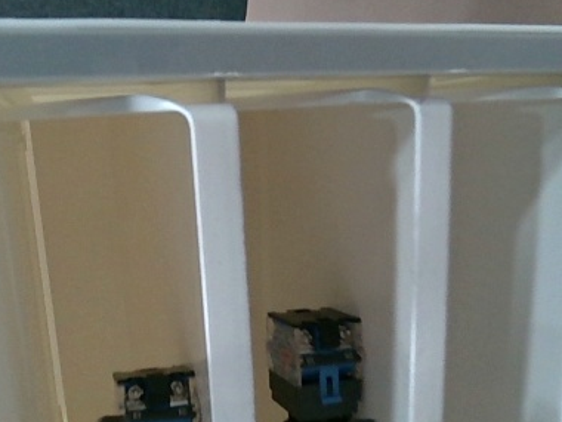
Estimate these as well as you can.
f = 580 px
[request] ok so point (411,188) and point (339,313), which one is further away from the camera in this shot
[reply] point (339,313)
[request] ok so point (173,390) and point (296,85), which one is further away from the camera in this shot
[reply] point (173,390)
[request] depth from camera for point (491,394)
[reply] about 9.7 inches
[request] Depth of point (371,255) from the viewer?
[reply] about 8.6 inches
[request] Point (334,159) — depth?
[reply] about 9.4 inches
